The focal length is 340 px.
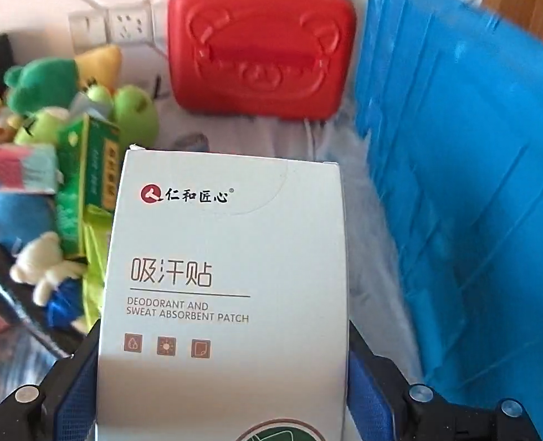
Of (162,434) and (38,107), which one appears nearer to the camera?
(162,434)

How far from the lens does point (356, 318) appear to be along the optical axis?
34.6cm

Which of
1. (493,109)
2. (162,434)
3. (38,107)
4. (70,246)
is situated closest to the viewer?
(162,434)

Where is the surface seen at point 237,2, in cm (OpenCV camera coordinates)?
(-3.7, -31.3, 41.8)

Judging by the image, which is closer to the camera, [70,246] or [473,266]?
[473,266]

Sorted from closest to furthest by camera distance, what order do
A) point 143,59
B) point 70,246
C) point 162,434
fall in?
1. point 162,434
2. point 70,246
3. point 143,59

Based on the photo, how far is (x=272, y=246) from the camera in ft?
0.33

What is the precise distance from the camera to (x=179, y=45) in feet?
1.52

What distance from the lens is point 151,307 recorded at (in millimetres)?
89

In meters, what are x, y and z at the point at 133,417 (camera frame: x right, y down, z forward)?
(-0.036, 0.055, 0.078)

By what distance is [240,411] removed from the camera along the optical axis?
83mm

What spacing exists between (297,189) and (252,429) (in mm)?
73

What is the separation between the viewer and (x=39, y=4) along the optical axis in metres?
0.45

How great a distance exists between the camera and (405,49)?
28.7 cm

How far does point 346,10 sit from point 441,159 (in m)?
0.33

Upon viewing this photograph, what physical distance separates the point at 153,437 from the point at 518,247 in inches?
7.62

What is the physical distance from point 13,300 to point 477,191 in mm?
395

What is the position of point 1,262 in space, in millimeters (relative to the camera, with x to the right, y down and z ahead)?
(-264, 41, 260)

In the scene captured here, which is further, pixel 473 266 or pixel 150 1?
pixel 150 1

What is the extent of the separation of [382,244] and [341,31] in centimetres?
31.5

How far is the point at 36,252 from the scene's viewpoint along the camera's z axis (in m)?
0.27

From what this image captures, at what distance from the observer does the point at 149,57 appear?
591 mm

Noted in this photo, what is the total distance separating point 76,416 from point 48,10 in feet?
2.35
